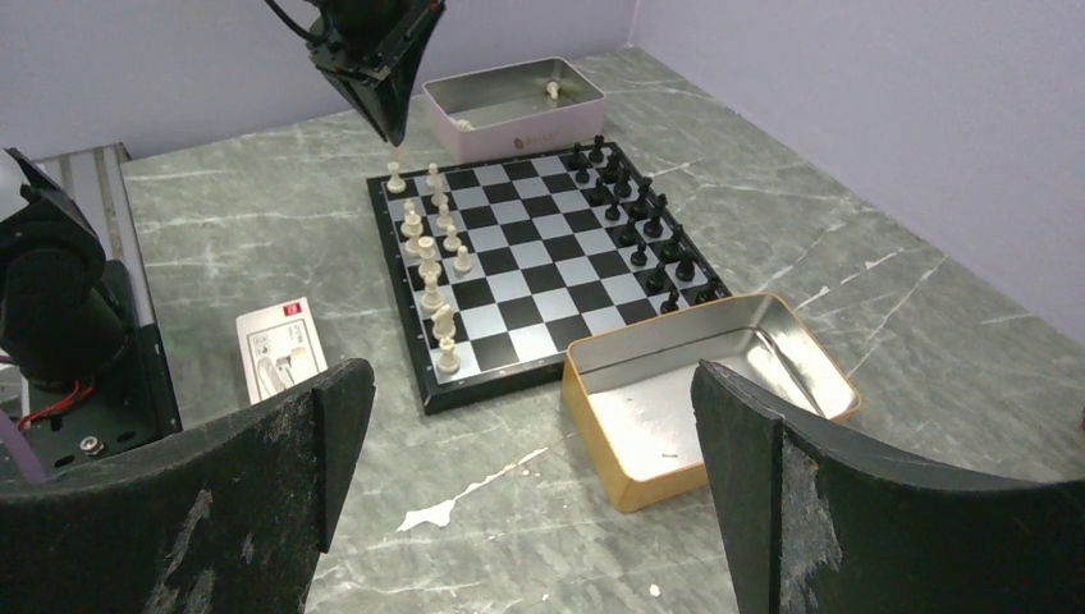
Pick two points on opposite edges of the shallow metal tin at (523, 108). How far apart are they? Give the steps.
True size ≈ 21.1 cm
Edge pixels: (430, 126), (602, 93)
Size in the image = √((602 − 430)² + (126 − 93)²) = 175 px
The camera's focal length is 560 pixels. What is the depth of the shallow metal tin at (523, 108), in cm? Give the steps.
Depth = focal length × true size / size in the image = 560 × 21.1 / 175 = 67.5 cm
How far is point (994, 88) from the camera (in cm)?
50.5
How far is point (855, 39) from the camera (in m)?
0.595
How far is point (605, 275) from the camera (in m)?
0.500
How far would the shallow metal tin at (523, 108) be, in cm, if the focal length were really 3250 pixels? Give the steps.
Depth = focal length × true size / size in the image = 3250 × 21.1 / 175 = 391.9 cm
